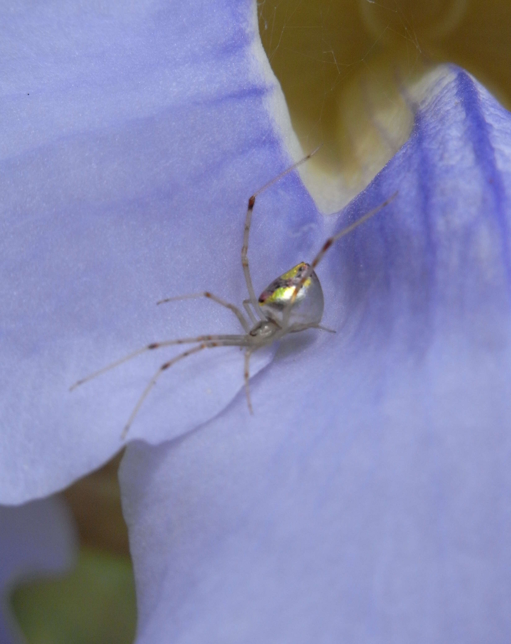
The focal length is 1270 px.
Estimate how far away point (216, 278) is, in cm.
4.9
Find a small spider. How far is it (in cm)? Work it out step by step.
Position in the image: (262, 313)
Opposite edges: (121, 436), (396, 192)
Size in pixels = √((396 - 121)² + (436 - 192)²) = 368 px
Physical size ≈ 1.5 cm
Depth = focal length · physical size / size in pixels = 1270 · 1.5 / 368 = 5.2 cm
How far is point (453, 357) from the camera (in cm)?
4.1
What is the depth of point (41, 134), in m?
0.05
